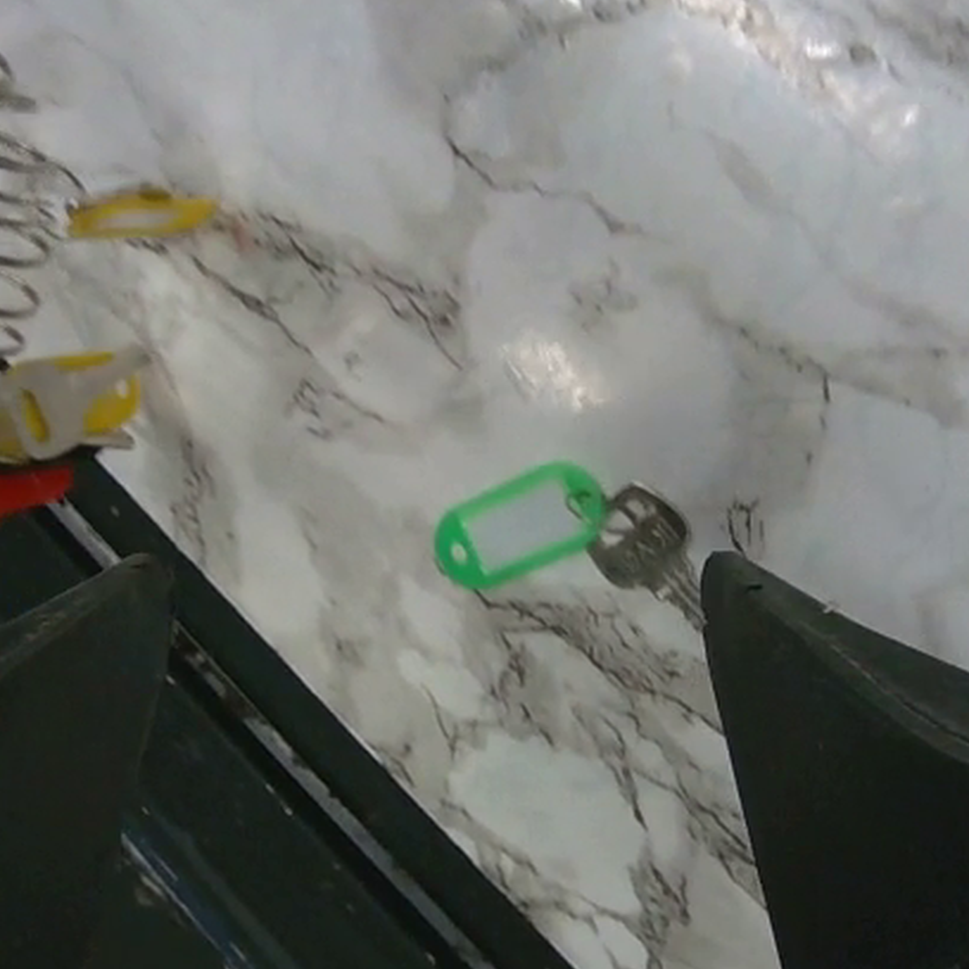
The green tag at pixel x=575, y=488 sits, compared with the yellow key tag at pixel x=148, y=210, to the right in the photo.
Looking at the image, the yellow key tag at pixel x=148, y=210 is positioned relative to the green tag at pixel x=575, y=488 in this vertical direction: up.
